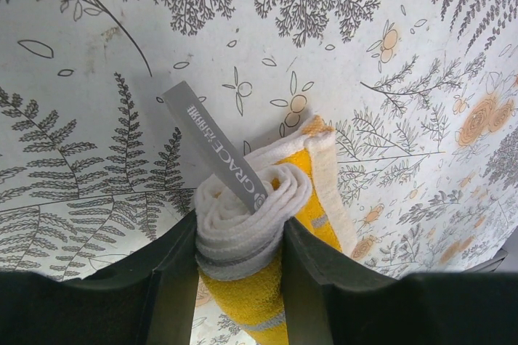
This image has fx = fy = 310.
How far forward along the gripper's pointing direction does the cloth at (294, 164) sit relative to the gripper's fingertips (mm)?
18 mm

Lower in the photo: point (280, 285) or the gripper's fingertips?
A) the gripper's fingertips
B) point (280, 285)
B) point (280, 285)

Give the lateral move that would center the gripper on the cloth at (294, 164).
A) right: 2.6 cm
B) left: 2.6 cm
A) right: 2.6 cm

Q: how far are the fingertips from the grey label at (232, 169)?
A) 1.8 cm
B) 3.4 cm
B) 3.4 cm

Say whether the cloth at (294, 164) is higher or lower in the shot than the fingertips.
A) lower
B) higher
B) higher

